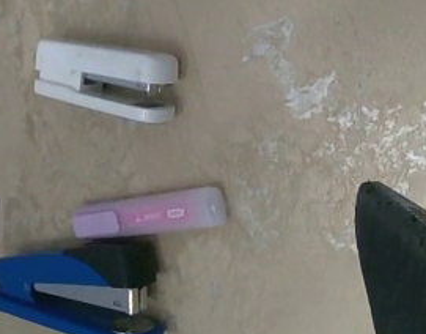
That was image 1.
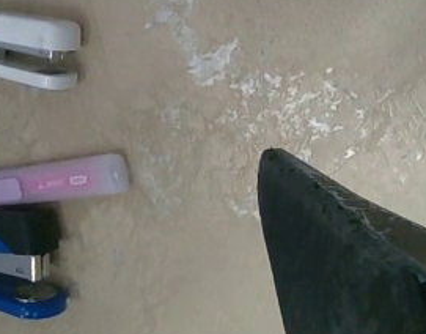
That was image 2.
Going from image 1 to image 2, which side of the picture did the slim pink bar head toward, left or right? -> Left
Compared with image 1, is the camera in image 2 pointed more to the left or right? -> Right
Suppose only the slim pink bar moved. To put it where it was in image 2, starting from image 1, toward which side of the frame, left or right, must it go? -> Left
